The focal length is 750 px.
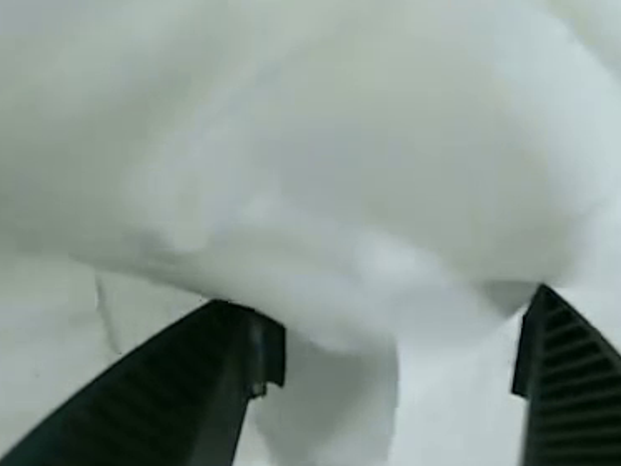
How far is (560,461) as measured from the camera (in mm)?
88

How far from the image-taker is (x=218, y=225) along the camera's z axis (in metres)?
0.125

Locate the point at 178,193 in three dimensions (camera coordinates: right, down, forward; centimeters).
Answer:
(-2.1, -0.6, 12.3)

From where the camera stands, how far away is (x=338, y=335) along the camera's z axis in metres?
0.132

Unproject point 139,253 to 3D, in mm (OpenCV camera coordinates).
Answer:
(-29, 3, 127)

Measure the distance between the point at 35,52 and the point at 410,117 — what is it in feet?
0.192

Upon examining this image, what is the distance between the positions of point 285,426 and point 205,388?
0.040 metres

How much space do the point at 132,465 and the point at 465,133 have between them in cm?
6.9

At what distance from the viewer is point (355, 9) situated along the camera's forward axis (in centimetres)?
11.1

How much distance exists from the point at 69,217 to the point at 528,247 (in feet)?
0.252

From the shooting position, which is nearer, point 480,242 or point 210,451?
point 210,451

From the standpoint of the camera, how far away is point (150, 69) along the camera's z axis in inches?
4.53

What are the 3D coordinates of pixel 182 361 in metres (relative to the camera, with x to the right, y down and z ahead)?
(-0.019, 0.019, 0.110)

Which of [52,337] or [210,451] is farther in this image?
[52,337]

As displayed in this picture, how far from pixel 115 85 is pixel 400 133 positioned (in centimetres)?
4.5

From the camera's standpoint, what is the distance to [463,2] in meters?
0.110

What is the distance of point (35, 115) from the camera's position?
118 millimetres

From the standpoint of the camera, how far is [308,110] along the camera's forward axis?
0.117 meters

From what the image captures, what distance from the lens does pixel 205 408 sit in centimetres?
10.2
